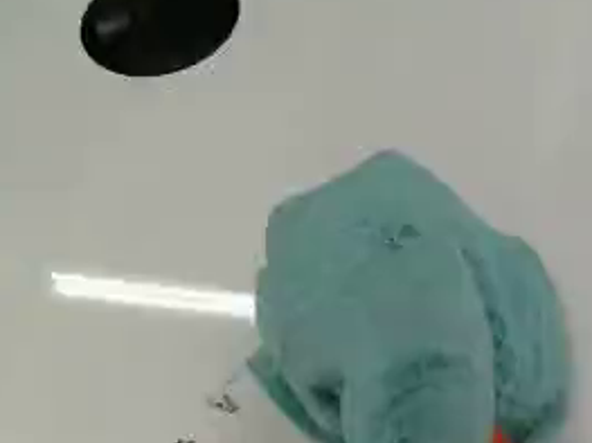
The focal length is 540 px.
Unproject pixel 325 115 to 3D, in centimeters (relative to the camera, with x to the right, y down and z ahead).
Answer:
(1.6, -5.1, 28.7)

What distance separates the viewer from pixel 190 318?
0.241 metres

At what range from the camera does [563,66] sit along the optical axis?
0.888 feet

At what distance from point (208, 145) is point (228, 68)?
0.049 meters

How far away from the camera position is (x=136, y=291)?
0.255 metres

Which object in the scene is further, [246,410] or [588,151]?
[588,151]

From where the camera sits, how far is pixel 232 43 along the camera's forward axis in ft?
1.075

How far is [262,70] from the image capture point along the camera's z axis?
0.312 m

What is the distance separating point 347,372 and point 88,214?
187 millimetres

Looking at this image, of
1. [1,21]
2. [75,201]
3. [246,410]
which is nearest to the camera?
[246,410]

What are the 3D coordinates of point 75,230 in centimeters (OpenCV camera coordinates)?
(-9.7, 0.7, 28.1)

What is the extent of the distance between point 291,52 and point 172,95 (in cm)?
6.4

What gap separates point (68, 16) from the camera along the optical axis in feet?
1.200

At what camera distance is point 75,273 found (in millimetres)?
268

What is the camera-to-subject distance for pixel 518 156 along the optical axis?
0.248 m

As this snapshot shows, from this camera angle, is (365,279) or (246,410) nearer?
(365,279)

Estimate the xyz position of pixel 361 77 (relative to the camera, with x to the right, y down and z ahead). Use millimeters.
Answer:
(35, -72, 295)

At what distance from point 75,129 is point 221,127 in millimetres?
74

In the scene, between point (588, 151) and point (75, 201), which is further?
point (75, 201)

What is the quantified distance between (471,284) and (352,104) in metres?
0.162

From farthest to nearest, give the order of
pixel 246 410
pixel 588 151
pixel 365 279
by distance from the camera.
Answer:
pixel 588 151
pixel 246 410
pixel 365 279

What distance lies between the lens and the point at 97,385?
234 millimetres

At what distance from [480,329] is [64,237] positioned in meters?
0.210
